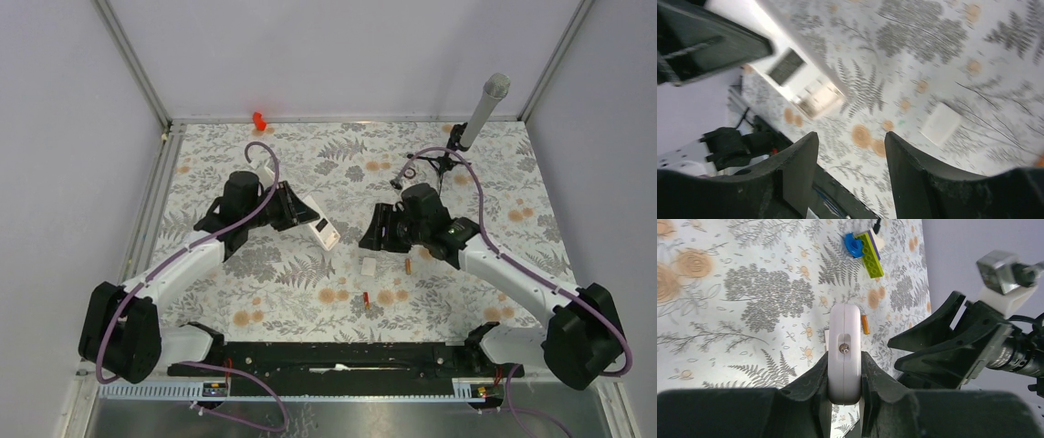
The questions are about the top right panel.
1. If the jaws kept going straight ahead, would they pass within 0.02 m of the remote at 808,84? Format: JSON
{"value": false}
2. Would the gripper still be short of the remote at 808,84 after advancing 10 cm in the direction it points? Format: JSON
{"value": false}
